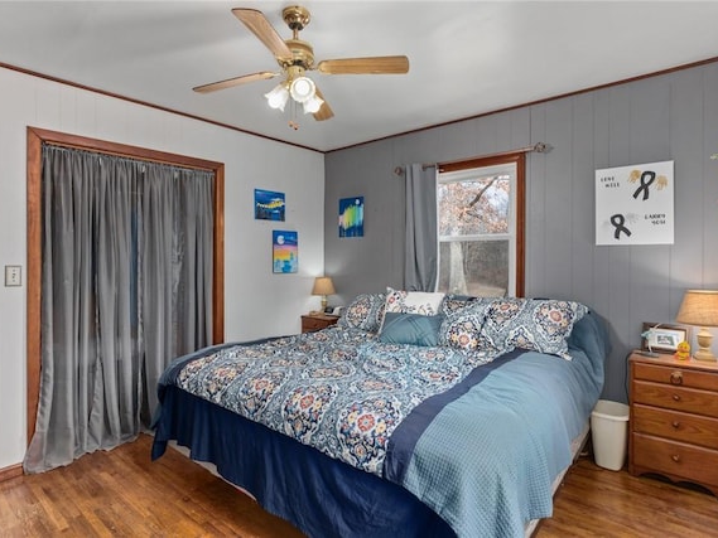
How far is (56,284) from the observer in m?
2.80

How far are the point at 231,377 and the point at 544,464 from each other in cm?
150

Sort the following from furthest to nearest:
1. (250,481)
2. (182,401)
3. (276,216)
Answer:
(276,216) > (182,401) > (250,481)

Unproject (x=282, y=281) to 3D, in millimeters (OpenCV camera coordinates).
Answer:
(-794, 130, 4328)

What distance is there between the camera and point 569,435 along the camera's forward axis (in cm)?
206

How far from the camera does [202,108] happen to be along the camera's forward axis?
338 cm

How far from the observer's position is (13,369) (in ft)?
8.51

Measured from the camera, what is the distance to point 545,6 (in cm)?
210

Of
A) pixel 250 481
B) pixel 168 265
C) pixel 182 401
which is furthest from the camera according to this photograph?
pixel 168 265

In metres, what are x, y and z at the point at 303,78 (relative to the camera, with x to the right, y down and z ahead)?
(-0.27, -0.92, 2.04)

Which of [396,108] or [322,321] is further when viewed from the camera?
[322,321]

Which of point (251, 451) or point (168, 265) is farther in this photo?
point (168, 265)

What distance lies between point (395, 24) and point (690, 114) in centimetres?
202

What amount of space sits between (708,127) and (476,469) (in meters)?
2.69

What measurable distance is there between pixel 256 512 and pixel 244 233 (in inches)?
96.0

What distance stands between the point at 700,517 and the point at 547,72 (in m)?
2.68

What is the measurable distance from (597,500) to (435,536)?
1.42 m

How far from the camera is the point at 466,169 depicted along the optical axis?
12.3ft

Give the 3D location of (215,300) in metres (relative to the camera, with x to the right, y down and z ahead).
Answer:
(-1.28, 0.28, 3.71)

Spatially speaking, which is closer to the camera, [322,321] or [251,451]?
[251,451]

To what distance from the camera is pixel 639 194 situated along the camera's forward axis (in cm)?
292

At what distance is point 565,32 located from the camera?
2.33 metres

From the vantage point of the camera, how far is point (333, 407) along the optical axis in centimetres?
176
